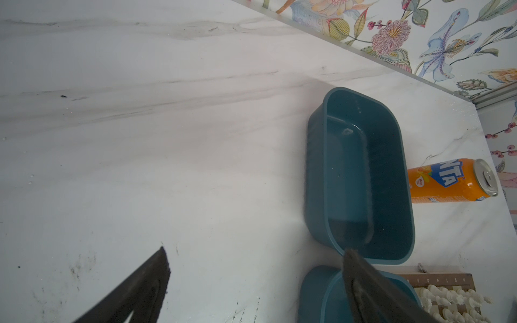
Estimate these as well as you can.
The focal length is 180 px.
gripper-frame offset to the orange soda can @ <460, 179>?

Right 32.6 cm / down 7.1 cm / forward 17.4 cm.

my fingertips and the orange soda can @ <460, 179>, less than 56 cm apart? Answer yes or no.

Yes.

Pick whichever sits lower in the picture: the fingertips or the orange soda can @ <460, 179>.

The fingertips.

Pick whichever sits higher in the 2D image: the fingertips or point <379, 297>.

The fingertips.

